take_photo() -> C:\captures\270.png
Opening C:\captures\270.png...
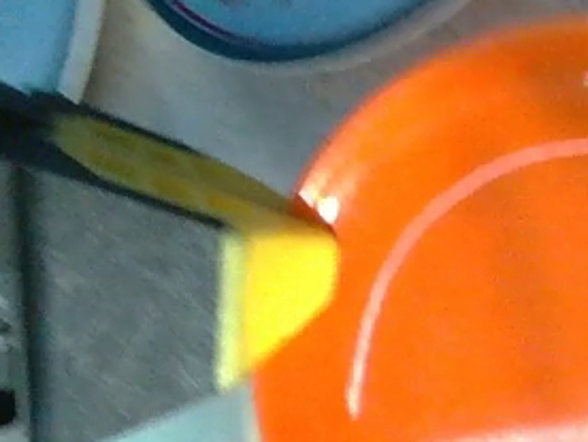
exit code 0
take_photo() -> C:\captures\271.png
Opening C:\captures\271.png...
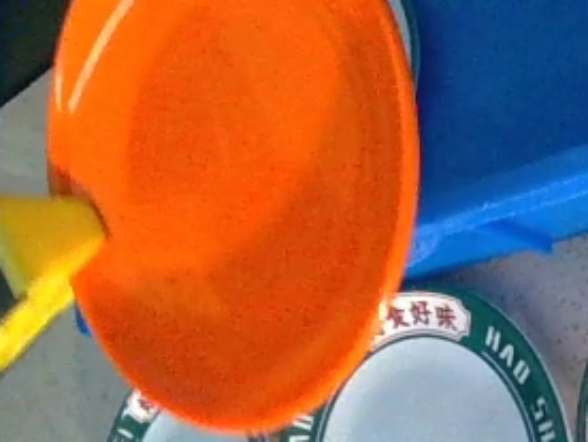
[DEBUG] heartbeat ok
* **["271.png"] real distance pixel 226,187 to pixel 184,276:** 0.031 m
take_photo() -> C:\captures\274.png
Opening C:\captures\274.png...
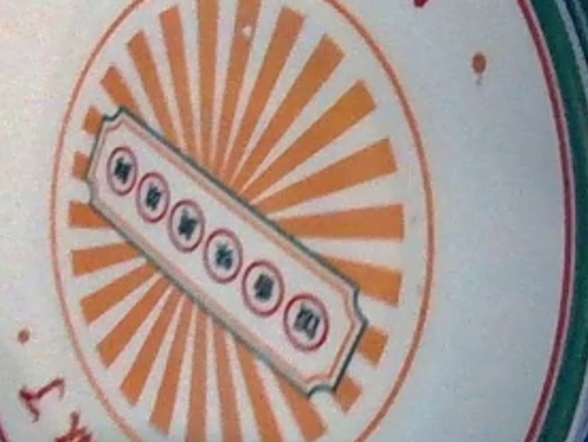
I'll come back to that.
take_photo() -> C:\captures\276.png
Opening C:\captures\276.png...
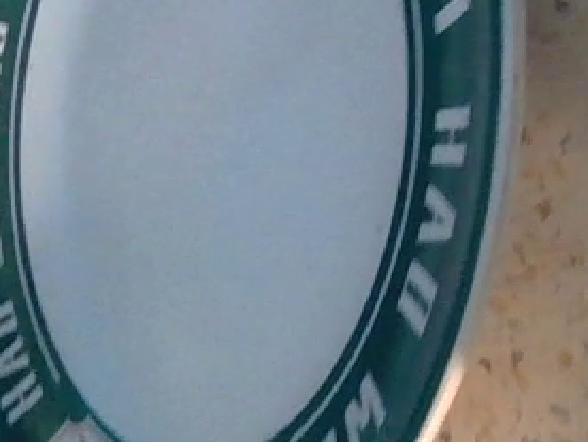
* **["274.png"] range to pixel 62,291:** 0.218 m
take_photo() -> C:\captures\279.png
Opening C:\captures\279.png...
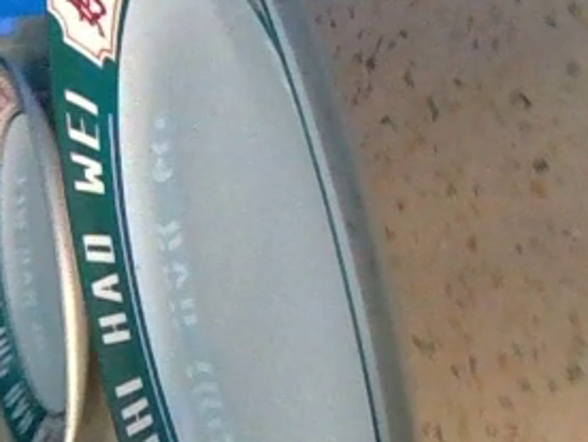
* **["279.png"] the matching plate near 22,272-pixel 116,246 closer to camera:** Pixel 116,246
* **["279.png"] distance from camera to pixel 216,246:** 0.191 m
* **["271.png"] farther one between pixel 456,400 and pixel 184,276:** Pixel 456,400
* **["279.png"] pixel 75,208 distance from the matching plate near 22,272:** 0.192 m
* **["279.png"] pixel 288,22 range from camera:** 0.079 m
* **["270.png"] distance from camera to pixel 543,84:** 0.159 m
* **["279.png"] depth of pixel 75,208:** 0.228 m
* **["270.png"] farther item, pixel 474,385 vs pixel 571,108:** Pixel 474,385
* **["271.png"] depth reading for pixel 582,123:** 0.366 m
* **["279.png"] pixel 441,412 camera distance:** 0.150 m
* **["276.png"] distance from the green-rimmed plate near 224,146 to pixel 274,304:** 0.033 m
